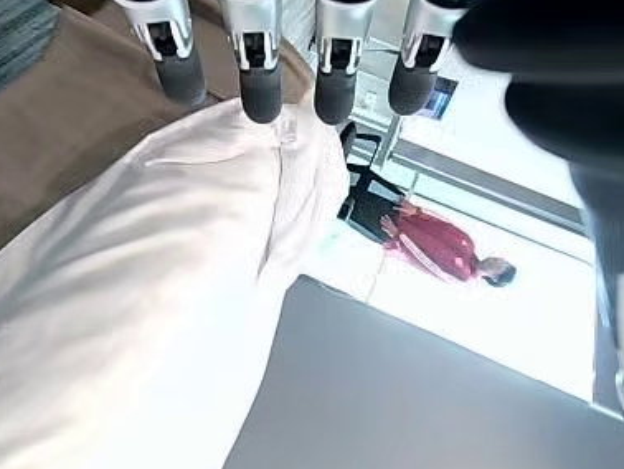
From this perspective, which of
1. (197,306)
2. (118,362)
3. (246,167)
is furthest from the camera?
(246,167)

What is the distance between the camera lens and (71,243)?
44.7 cm

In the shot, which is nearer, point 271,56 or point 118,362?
point 271,56

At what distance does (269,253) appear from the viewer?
59.8cm

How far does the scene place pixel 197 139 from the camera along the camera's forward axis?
52.7cm

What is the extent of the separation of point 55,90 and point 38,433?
0.351m

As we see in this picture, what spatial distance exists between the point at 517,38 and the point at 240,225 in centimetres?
48.4

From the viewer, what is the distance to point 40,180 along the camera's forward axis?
1.646 feet

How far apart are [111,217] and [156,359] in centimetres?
13.1

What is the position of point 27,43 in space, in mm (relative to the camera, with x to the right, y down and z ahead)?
(-458, -309, 853)

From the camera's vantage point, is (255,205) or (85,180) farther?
(255,205)

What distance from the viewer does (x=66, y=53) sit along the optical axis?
58.2 centimetres

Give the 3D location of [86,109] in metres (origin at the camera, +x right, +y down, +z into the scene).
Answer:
(-0.238, -0.132, 0.557)

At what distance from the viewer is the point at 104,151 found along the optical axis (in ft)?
1.762

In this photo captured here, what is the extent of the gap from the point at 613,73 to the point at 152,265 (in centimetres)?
44.3

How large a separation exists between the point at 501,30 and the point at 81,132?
0.544 meters

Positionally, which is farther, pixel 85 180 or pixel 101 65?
pixel 101 65

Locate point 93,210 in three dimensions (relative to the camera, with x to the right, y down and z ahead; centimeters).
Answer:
(-19.1, -2.1, 46.4)

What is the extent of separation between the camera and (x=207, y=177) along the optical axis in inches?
20.30

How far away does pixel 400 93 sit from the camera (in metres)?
0.165

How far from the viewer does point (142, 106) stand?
57.6 centimetres

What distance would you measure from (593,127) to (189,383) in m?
0.487

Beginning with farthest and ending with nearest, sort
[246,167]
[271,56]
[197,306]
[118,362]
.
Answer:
[246,167]
[197,306]
[118,362]
[271,56]
